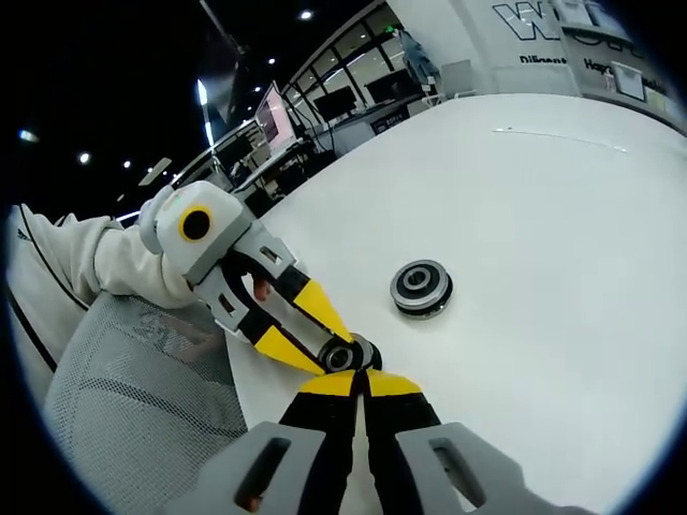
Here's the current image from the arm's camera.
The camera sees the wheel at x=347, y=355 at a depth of 13 centimetres.
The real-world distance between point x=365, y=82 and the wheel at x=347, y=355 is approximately 433 centimetres.
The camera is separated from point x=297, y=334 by 20 centimetres.
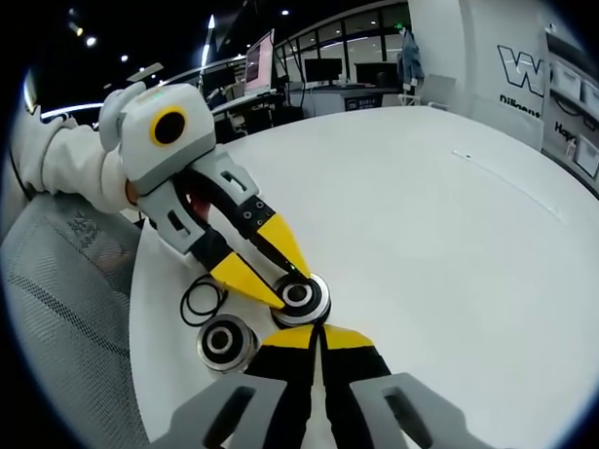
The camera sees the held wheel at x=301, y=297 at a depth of 13 centimetres.
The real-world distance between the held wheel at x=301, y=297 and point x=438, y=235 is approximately 14 centimetres.
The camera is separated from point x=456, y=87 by 123 centimetres.
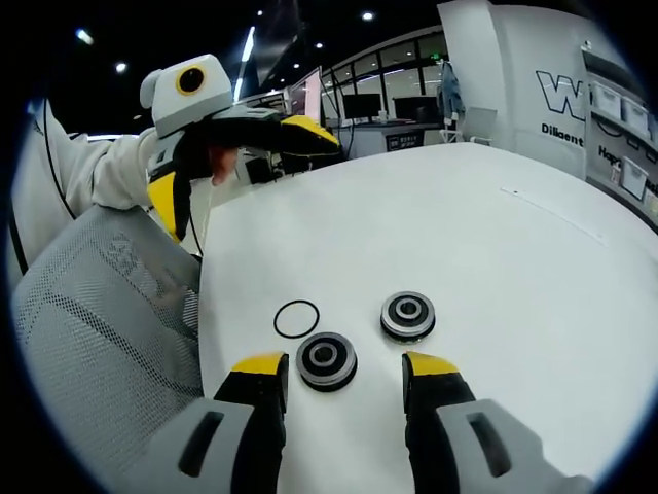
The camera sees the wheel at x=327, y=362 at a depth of 13 centimetres.
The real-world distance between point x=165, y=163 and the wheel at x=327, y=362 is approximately 17 centimetres.
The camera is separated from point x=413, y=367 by 8 centimetres.
